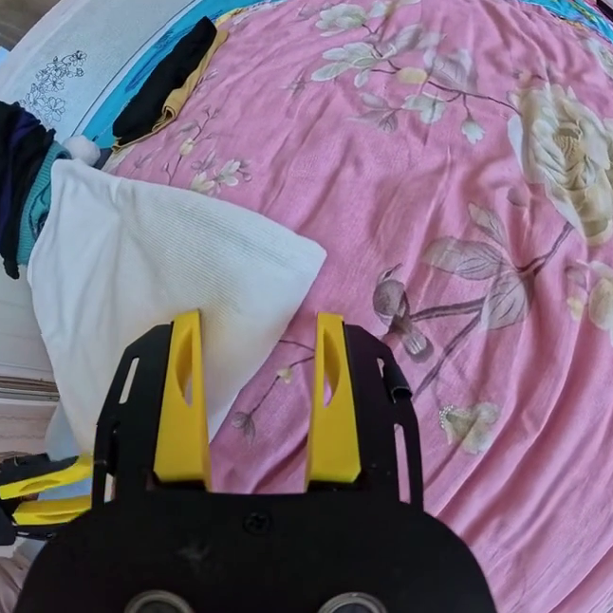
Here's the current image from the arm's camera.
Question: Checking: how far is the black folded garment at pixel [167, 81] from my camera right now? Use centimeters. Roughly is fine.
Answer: ~46 centimeters

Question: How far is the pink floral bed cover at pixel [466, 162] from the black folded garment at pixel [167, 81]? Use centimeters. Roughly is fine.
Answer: ~69 centimeters

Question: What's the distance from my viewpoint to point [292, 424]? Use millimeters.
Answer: ~238 millimeters

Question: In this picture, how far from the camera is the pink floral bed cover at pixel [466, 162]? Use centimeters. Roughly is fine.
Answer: ~24 centimeters

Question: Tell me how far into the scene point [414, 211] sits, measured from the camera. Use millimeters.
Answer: ~243 millimeters

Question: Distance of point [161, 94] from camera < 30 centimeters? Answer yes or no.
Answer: no

